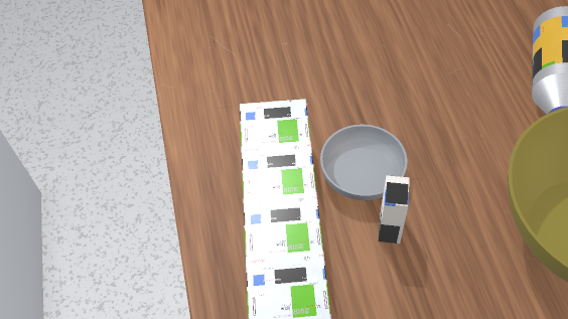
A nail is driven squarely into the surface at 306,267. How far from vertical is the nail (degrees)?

0

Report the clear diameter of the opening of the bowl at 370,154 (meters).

0.08

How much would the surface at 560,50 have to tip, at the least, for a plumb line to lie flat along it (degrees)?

69

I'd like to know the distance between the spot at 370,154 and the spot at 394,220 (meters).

0.10

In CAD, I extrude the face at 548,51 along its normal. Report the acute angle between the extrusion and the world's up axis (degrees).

45

